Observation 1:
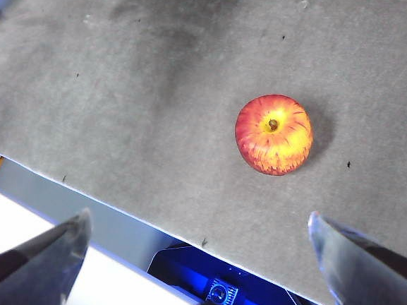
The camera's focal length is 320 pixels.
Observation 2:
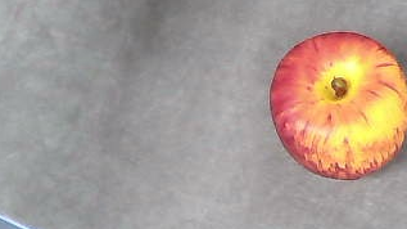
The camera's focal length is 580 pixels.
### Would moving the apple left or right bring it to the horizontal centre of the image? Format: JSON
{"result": "left"}

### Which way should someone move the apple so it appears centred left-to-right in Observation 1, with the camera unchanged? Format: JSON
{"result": "left"}

